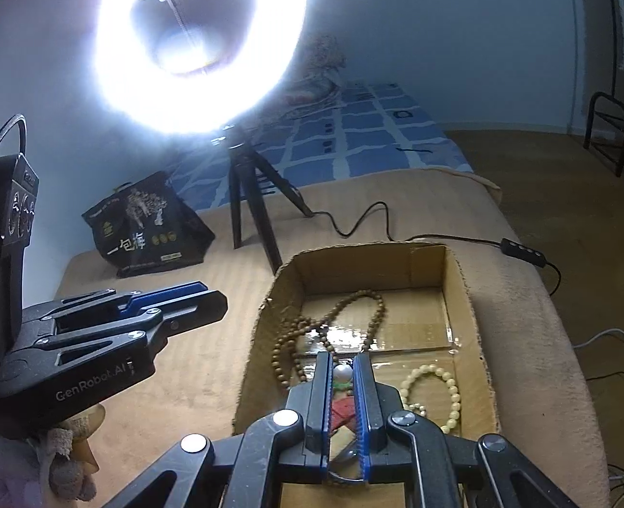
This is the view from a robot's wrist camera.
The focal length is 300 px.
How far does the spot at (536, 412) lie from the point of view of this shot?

The camera is 17.7 cm from the spot at (536, 412).

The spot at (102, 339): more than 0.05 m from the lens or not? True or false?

True

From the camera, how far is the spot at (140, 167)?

Depth: 96.4 cm.

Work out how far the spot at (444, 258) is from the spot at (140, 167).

It's about 110.4 cm.

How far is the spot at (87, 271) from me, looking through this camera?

58.1 cm from the camera.

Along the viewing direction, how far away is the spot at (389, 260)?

Looks like 29.4 cm.

